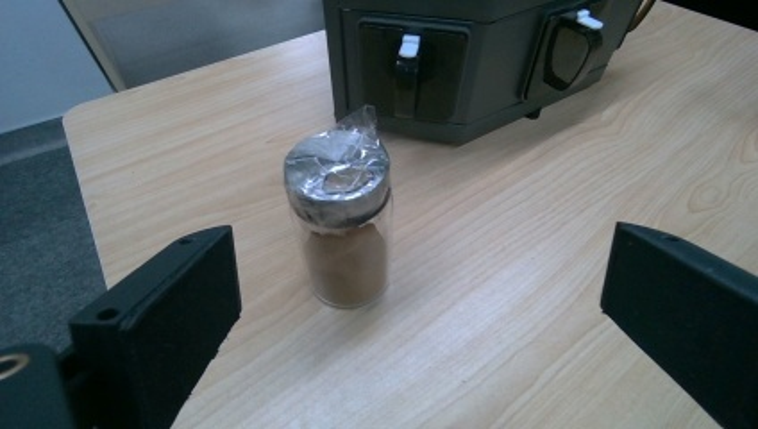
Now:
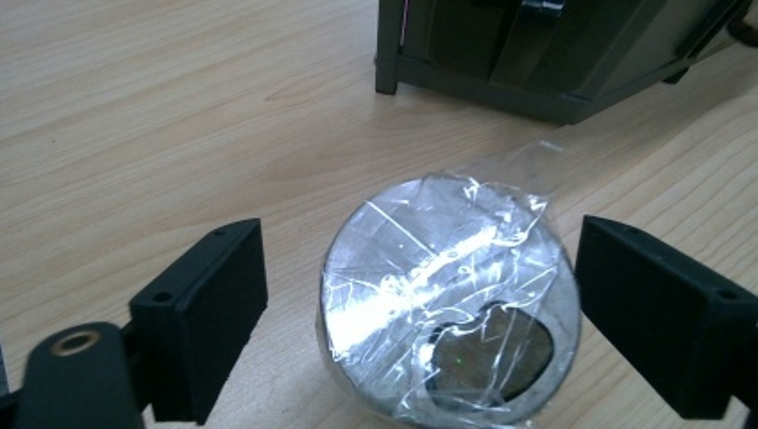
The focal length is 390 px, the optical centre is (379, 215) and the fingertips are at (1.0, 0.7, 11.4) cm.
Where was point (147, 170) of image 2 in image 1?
[191, 184]
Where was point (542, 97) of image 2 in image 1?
[436, 125]
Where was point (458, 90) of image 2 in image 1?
[388, 126]
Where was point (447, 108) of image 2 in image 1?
[385, 140]
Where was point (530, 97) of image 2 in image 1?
[431, 124]
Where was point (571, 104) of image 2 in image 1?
[456, 126]
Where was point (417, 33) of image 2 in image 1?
[355, 94]
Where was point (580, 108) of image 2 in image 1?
[461, 130]
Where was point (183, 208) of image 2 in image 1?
[213, 203]
